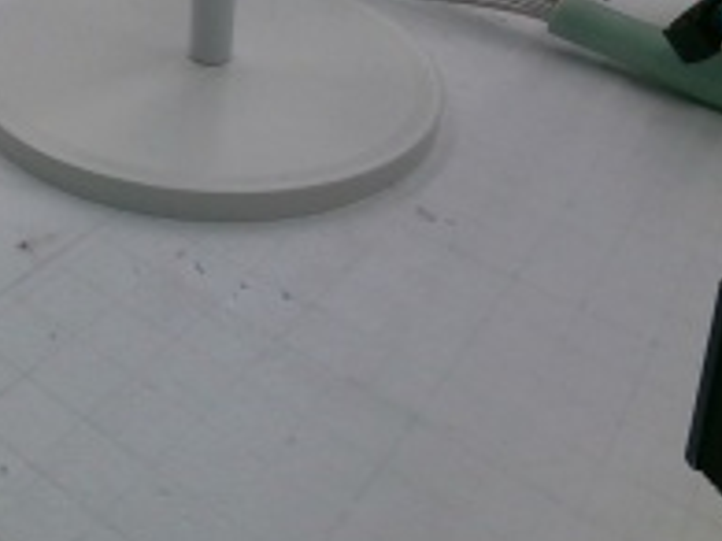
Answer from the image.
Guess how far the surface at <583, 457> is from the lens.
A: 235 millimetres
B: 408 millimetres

A

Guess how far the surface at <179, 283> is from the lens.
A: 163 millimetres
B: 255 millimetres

B

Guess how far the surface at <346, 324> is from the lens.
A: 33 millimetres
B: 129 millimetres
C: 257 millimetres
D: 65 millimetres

C

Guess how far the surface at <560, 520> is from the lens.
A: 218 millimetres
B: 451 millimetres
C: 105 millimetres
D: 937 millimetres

A

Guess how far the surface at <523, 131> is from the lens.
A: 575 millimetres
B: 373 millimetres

B

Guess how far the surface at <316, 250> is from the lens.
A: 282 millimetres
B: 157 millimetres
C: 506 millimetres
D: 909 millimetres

A

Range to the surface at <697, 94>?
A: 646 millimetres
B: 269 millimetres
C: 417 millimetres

C

